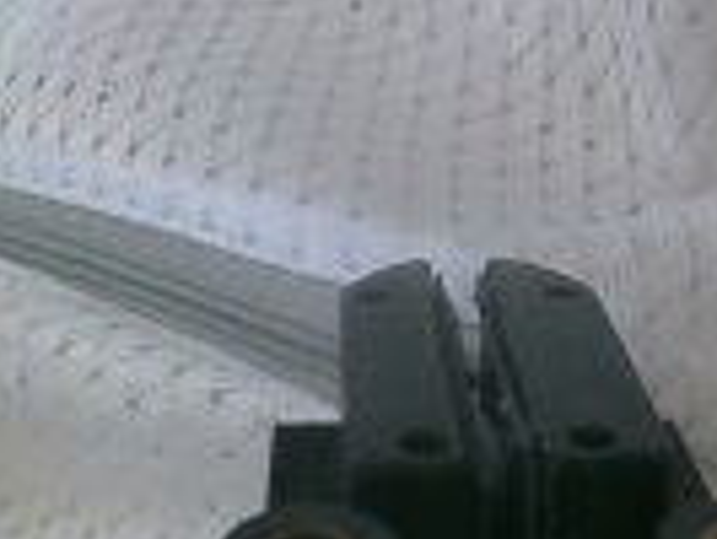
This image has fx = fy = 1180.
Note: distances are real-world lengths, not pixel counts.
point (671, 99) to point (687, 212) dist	18 mm
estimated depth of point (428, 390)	85 mm
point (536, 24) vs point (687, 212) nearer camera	point (687, 212)
